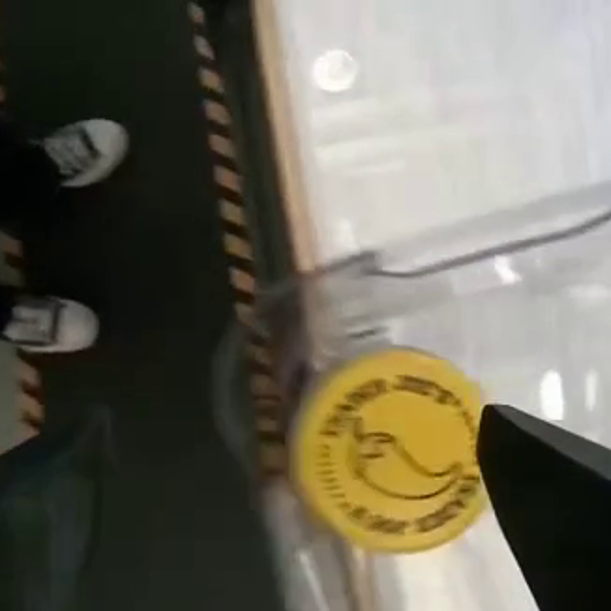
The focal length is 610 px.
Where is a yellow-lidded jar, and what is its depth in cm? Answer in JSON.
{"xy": [387, 450], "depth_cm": 14.7}
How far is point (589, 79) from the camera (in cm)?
25.3
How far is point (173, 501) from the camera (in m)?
1.14
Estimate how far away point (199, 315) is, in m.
1.14
